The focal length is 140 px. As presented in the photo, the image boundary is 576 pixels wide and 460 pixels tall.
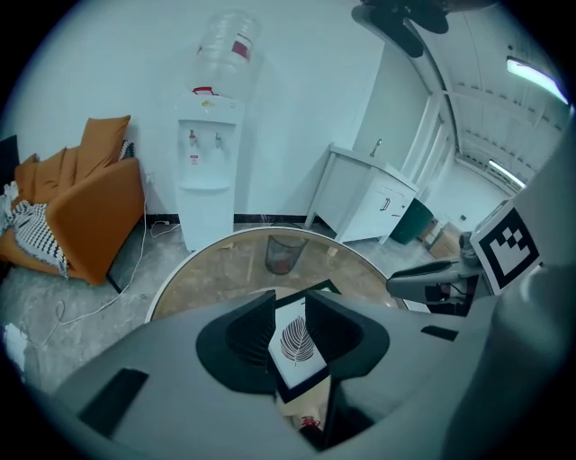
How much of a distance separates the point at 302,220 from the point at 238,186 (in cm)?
74.3

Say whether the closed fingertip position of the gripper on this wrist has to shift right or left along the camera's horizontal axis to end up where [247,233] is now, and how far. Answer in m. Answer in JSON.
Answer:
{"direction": "left", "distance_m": 0.127}

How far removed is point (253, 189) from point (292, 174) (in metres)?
0.33

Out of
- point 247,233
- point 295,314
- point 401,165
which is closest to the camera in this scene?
point 295,314

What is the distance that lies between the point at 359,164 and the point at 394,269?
1143 mm

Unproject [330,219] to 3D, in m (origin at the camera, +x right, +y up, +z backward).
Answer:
(0.359, 0.051, -1.122)

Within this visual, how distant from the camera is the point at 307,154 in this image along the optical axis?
100.3 cm

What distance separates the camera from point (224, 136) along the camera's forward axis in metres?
0.49

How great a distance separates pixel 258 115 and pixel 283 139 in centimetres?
23.3

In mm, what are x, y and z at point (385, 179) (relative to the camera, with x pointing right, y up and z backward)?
(664, 318, -787)

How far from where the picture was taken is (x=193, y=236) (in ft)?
2.30

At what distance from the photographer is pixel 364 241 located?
4.823ft

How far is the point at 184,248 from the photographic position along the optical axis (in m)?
0.77

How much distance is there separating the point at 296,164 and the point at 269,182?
0.26 m

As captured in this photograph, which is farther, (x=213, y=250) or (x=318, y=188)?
(x=318, y=188)

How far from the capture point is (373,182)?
0.76 metres

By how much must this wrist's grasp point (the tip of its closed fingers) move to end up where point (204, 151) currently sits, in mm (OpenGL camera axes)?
(-378, 383, -392)

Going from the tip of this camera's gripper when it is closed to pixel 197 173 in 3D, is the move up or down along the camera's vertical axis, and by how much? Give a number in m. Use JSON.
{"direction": "up", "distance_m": 0.296}

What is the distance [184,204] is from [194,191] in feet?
0.29

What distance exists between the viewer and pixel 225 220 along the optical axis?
2.392 ft

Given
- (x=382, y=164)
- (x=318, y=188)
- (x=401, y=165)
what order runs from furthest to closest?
(x=401, y=165)
(x=318, y=188)
(x=382, y=164)

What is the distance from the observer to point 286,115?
2.515ft

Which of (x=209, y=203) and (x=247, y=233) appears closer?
(x=247, y=233)

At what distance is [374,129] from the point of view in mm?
1206

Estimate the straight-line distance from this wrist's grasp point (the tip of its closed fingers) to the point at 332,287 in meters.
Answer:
0.21

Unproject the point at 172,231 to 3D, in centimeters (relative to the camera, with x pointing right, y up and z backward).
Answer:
(-87.6, -4.4, -84.3)

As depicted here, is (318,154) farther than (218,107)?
Yes
